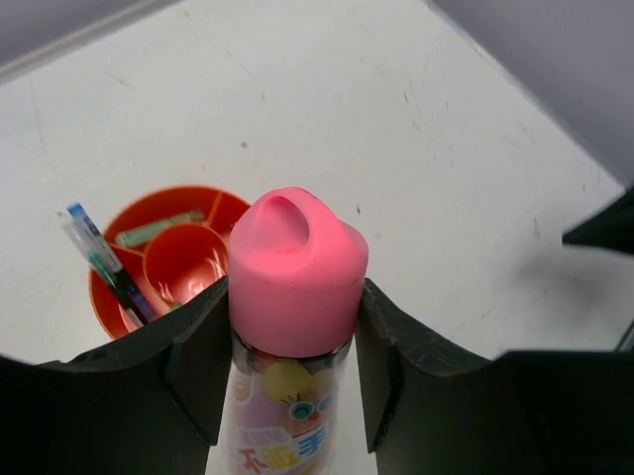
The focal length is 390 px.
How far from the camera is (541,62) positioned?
0.575m

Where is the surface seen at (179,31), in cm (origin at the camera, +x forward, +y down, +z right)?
(49.1, -26.8, -16.5)

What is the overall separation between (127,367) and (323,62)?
527 mm

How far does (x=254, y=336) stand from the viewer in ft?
0.382

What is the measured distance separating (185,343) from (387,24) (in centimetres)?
60.3

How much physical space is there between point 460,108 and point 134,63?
0.428 m

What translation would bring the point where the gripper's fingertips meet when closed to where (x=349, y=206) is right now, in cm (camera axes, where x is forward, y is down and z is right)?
(30.9, -5.8, 5.2)

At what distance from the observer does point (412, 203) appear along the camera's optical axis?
0.476m

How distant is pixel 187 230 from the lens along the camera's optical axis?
0.313 meters

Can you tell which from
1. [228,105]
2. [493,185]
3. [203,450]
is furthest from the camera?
[493,185]

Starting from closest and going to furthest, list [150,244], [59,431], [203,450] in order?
1. [59,431]
2. [203,450]
3. [150,244]

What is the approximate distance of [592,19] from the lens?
0.509m

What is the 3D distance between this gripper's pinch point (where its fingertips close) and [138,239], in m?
0.214

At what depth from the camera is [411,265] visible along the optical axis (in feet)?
1.476

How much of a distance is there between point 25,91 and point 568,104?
2.348 feet

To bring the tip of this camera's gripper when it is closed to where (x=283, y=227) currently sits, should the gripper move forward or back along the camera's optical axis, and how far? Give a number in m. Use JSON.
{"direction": "back", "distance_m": 0.035}

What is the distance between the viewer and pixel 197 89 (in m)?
0.469

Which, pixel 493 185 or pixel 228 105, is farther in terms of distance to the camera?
pixel 493 185

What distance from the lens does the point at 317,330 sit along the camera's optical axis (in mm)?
113

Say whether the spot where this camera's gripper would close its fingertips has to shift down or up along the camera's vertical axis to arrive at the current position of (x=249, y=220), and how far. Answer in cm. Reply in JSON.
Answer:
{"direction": "up", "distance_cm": 2.3}

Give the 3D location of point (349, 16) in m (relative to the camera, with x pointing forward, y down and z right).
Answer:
(0.553, -0.323, 0.057)

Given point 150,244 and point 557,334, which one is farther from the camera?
point 557,334

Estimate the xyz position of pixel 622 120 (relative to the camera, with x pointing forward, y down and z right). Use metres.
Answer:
(0.546, -0.172, 0.444)

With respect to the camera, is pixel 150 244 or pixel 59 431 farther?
pixel 150 244

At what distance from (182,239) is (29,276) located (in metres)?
0.176

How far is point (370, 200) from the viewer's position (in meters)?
0.466

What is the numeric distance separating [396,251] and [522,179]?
219 millimetres
